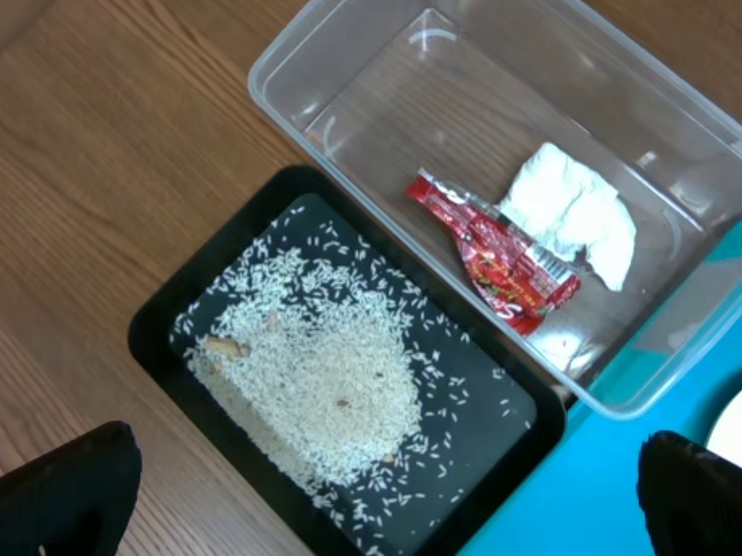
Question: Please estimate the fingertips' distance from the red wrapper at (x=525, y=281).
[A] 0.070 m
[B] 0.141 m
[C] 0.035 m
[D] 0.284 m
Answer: [D]

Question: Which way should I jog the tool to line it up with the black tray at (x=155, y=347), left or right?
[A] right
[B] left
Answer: [B]

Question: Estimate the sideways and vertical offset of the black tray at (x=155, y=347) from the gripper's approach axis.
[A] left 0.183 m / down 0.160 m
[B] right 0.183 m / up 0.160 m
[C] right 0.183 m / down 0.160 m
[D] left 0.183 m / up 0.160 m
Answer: [A]

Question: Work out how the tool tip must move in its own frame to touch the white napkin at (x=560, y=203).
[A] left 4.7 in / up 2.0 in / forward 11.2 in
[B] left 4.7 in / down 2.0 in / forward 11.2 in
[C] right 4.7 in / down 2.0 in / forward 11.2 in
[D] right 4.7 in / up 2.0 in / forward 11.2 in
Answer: [C]

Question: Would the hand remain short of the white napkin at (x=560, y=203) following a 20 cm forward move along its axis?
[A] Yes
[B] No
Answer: [A]

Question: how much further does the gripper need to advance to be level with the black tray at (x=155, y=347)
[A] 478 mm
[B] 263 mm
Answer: [B]

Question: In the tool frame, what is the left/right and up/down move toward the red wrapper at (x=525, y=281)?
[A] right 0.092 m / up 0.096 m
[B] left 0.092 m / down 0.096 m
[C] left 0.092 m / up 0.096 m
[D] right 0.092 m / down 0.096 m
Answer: [D]

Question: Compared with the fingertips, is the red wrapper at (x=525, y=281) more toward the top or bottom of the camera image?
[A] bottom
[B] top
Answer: [B]

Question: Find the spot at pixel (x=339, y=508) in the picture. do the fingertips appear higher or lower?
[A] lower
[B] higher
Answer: [B]

